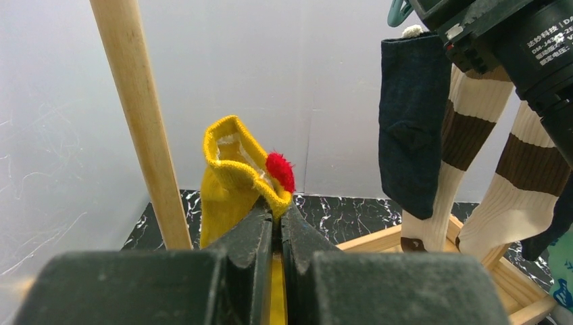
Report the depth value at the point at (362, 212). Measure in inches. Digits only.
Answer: 28.1
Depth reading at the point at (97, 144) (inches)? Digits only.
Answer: 22.0
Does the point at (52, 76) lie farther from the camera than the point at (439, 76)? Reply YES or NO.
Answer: YES.
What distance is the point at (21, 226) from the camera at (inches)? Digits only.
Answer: 16.2
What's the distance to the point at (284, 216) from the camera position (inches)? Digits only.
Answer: 4.4
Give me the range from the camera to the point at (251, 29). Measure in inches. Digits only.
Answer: 22.3
